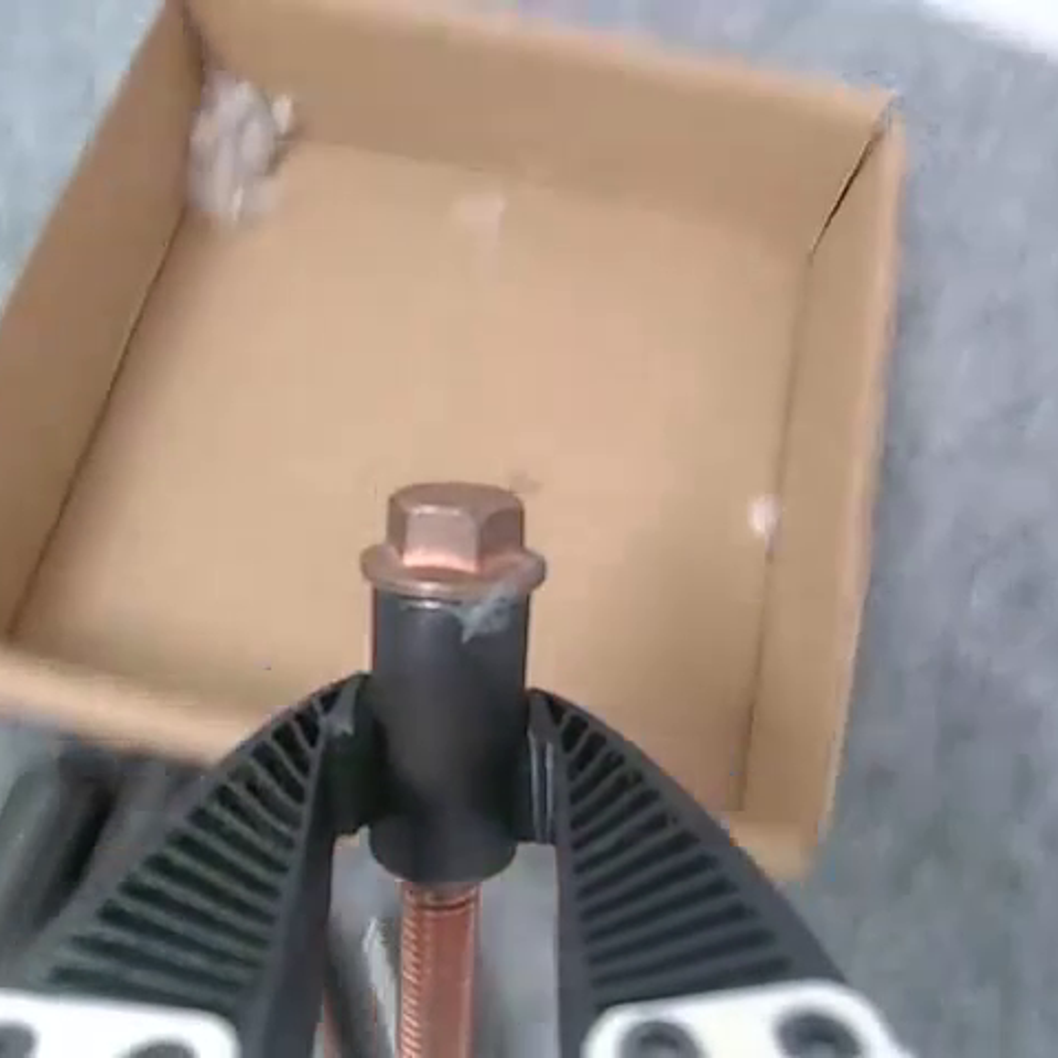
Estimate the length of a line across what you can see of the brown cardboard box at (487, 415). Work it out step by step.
Real size: about 16.4 cm
Edges: (2, 321), (872, 490)
Size in the image = sqrt((872 - 2)^2 + (490 - 321)^2) = 886 px
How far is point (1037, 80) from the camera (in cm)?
27.2
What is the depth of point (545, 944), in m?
0.187
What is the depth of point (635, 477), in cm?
22.0
